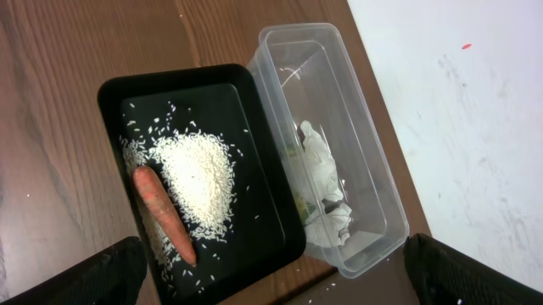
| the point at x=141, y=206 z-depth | 13 inches |
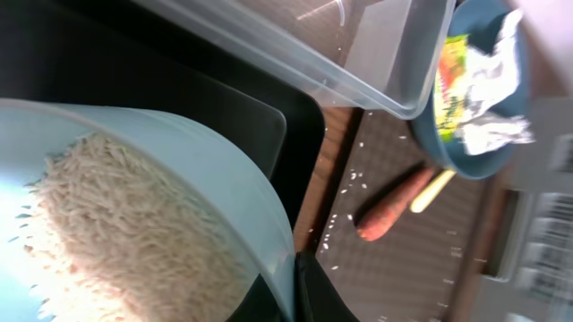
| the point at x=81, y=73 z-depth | 7 inches |
